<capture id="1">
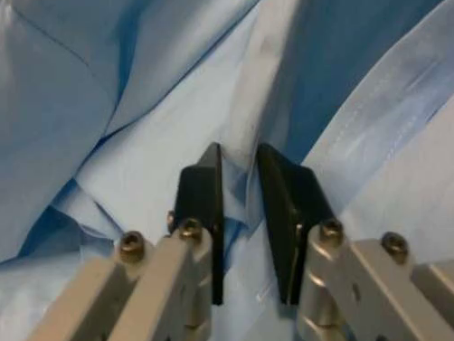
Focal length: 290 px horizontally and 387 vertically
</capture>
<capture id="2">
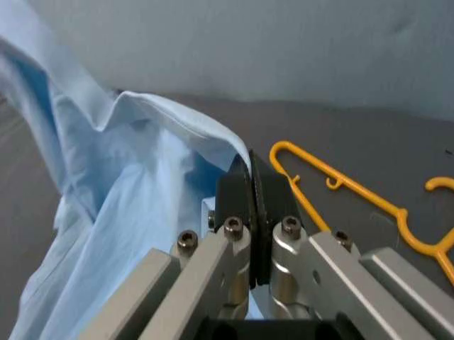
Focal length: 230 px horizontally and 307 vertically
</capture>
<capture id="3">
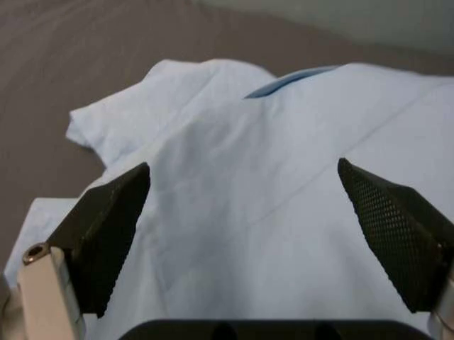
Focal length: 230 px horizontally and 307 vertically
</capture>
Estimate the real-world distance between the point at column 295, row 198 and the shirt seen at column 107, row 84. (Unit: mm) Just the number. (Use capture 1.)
143

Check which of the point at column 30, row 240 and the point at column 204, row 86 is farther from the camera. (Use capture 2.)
point at column 204, row 86

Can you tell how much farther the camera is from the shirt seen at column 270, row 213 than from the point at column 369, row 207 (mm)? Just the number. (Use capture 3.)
126

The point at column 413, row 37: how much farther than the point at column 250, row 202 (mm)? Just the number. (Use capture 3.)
169

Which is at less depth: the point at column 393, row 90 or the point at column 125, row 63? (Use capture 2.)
point at column 393, row 90

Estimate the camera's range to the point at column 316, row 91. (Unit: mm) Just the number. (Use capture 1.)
171

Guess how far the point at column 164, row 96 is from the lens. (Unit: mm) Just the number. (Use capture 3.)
338

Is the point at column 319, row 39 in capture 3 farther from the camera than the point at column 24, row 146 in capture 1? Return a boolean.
True

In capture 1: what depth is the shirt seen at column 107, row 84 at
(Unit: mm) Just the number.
193

